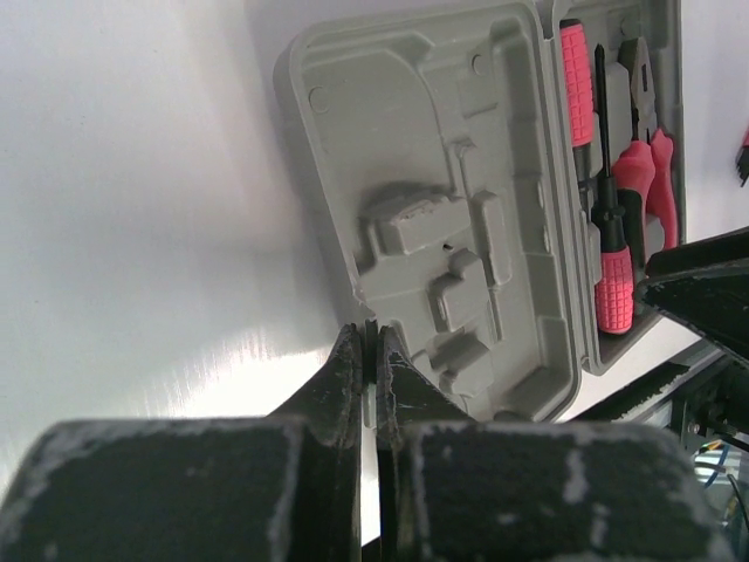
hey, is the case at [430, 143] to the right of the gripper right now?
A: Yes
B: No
A
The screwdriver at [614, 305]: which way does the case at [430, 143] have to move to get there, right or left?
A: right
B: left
A
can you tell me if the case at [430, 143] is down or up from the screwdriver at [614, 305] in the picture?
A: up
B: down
A
